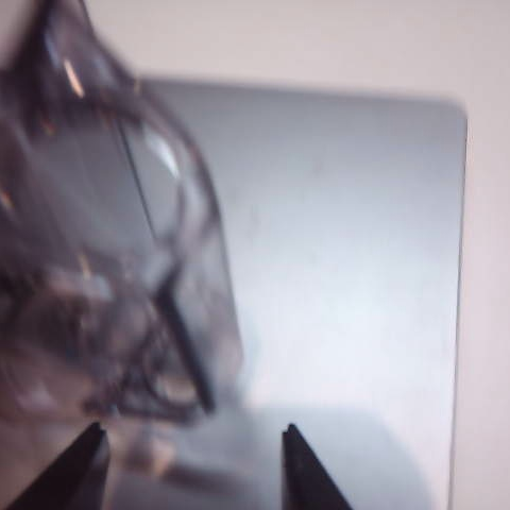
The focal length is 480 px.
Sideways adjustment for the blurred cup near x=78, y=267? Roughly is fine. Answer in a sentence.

In the left-right direction, the blurred cup near x=78, y=267 is displaced from the claw by 53 millimeters to the left.

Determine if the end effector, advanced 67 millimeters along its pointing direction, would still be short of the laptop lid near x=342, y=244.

yes

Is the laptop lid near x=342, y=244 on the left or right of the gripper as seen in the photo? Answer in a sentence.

To reach the laptop lid near x=342, y=244, the hand has to go right.

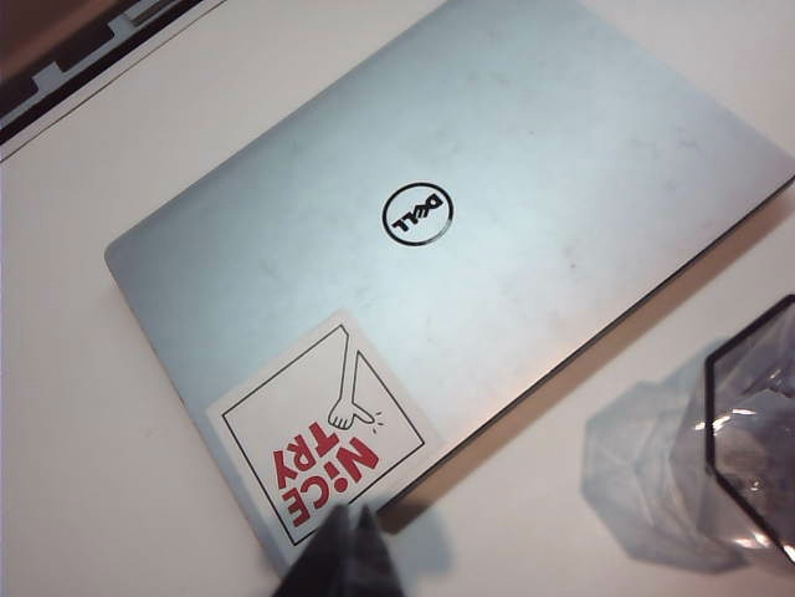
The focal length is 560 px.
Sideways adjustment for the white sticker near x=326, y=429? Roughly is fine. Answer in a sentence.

In the left-right direction, the white sticker near x=326, y=429 is displaced from the claw by 33 millimeters to the left.

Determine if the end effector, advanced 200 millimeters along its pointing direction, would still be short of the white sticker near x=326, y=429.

no

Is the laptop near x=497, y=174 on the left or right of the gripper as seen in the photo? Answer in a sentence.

To reach the laptop near x=497, y=174, the hand has to go right.

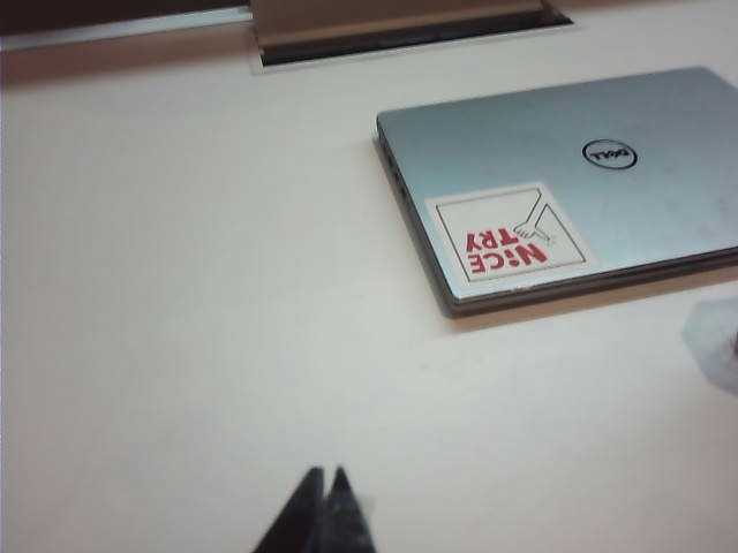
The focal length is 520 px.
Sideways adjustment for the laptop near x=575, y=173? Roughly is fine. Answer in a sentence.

In the left-right direction, the laptop near x=575, y=173 is displaced from the claw by 153 millimeters to the right.

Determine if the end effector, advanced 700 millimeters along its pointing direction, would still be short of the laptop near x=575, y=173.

no

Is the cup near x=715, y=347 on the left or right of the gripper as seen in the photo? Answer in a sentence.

To reach the cup near x=715, y=347, the hand has to go right.

